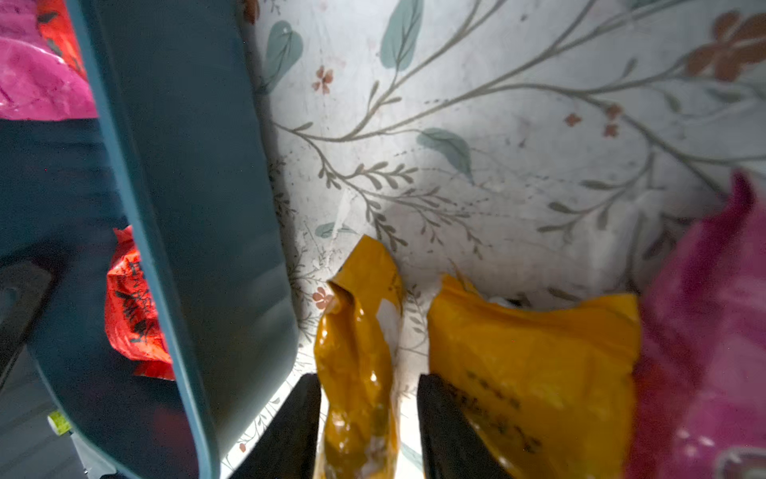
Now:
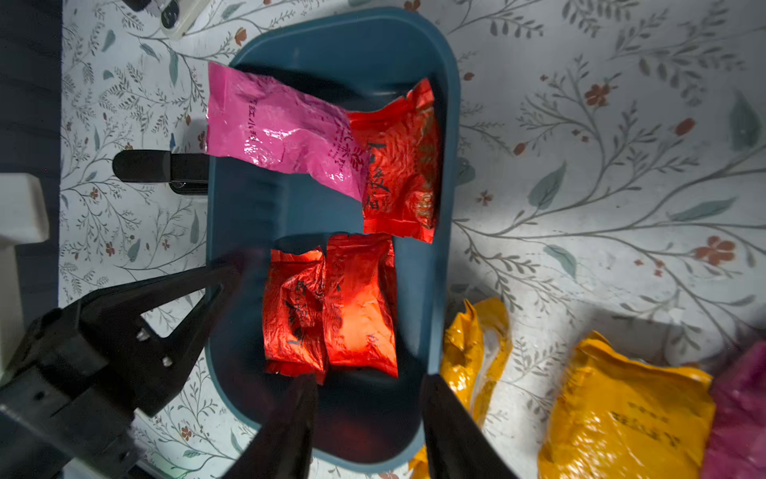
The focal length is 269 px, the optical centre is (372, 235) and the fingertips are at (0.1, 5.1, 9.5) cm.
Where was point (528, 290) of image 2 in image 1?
[409, 213]
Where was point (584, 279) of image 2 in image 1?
[486, 175]
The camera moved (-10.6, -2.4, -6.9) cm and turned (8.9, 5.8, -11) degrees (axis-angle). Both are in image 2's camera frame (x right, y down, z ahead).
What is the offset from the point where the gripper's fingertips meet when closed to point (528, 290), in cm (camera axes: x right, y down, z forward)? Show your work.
Match in image 1: (409, 213)
Lens distortion: small
Without the rotation = (409, 213) rotated by (-8.9, -5.8, 11) degrees = (381, 259)
Parallax in x = 381 − 528 = -147 px
Pixels from centre = 381 − 372 = 9 px
Depth = (focal length × move right − pixels from centre × move ahead) / parallax = (269 × (-10.6) − 9 × (-6.9)) / (-147) = (-2851.4 − (-62.1)) / (-147) = -2789.3 / (-147) = 19.0 cm
Right of the camera ≈ 11.1 cm
Down from the camera ≈ 3.6 cm
From the fingertips = (right, down, depth) − fingertips = (11.1, 3.6, 19.0) − (0.1, 5.1, 9.5) = (11.0, -1.5, 9.5) cm
Between the fingers? no
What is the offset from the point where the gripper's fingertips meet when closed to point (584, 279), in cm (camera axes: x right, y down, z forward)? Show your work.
Match in image 1: (486, 175)
Lens distortion: small
Without the rotation = (486, 175) rotated by (-8.9, -5.8, 11) degrees = (459, 238)
Parallax in x = 459 − 584 = -125 px
Pixels from centre = 459 − 372 = 87 px
Depth = (focal length × move right − pixels from centre × move ahead) / parallax = (269 × (-10.6) − 87 × (-6.9)) / (-125) = (-2851.4 − (-600.3)) / (-125) = -2251.1 / (-125) = 18.0 cm
Right of the camera ≈ 14.3 cm
Down from the camera ≈ 2.8 cm
From the fingertips = (right, down, depth) − fingertips = (14.3, 2.8, 18.0) − (0.1, 5.1, 9.5) = (14.2, -2.3, 8.5) cm
Between the fingers? no
